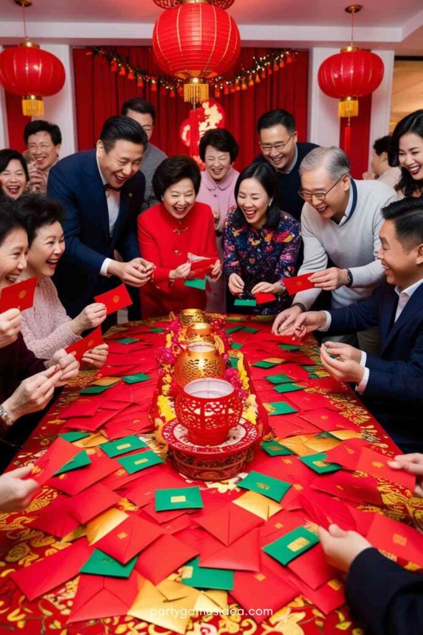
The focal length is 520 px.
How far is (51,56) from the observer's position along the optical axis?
4.25 m

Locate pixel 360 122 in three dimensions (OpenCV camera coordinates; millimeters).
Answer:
(1625, -2129, 5664)

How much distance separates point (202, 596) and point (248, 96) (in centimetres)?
555

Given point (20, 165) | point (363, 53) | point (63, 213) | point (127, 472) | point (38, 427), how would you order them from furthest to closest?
point (363, 53) > point (20, 165) > point (63, 213) > point (38, 427) > point (127, 472)

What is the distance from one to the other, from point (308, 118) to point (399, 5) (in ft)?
4.59

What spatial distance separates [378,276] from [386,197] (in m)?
0.38

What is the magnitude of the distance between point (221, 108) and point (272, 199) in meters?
3.21

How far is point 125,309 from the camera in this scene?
19.0 ft

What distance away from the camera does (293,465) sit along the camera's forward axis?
1074 millimetres

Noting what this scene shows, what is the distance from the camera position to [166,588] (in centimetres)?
75

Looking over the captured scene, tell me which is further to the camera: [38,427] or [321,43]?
[321,43]

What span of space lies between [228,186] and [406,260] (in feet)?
6.12

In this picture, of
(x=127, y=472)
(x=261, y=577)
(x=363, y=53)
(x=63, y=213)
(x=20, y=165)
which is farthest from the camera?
(x=363, y=53)

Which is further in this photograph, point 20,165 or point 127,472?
point 20,165

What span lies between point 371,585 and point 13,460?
29.9 inches

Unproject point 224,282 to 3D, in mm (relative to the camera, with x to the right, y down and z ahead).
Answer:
(78, -211, 3125)

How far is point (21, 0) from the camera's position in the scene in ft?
13.7

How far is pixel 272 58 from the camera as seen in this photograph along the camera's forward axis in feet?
17.6

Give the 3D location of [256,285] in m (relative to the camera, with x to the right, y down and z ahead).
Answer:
(0.19, -0.13, 2.16)

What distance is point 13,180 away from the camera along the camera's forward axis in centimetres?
292

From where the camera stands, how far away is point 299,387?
147 centimetres

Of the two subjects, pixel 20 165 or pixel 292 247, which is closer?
pixel 292 247

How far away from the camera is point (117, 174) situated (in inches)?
91.8
